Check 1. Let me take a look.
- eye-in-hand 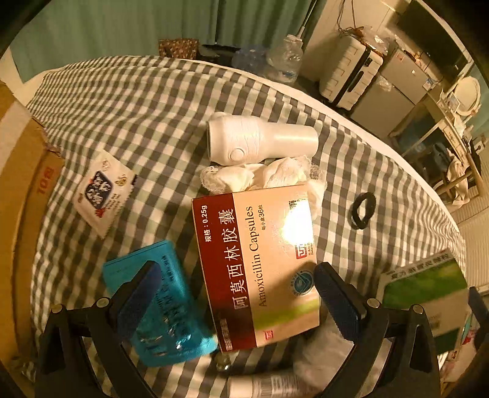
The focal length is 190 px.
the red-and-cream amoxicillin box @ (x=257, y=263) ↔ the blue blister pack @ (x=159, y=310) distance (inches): 3.3
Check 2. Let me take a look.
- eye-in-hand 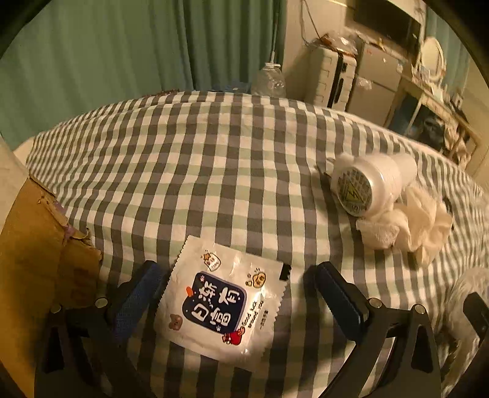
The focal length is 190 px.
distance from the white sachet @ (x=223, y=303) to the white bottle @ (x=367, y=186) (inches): 4.2
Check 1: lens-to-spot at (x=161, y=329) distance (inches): 4.4
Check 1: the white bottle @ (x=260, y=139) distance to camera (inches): 5.5
